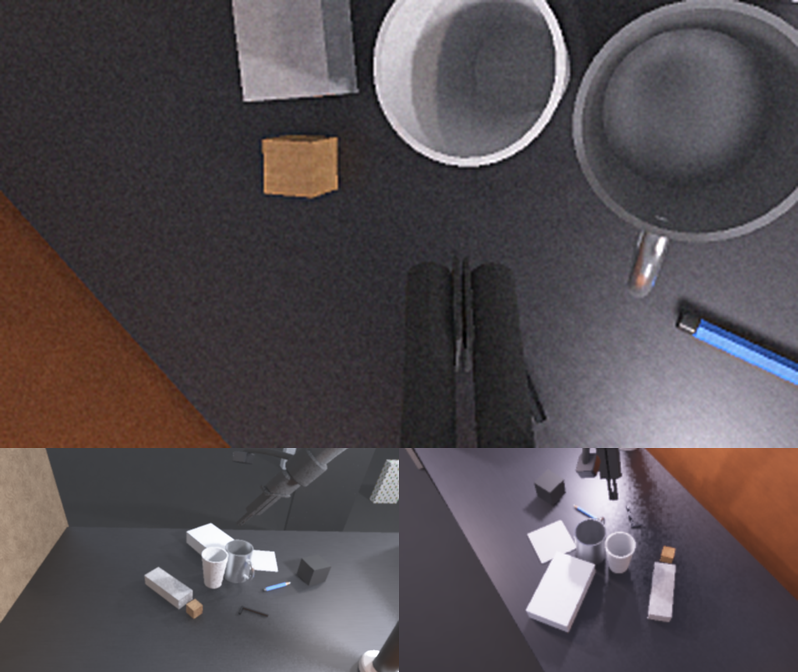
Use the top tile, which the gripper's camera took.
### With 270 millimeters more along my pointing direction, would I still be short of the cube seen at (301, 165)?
no

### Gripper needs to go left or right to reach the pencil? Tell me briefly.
With the gripper as reference, the pencil sits to the right.

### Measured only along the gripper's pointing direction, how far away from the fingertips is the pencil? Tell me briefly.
The pencil lies ahead of the gripper tips, along the gripper axis, by 88 millimeters.

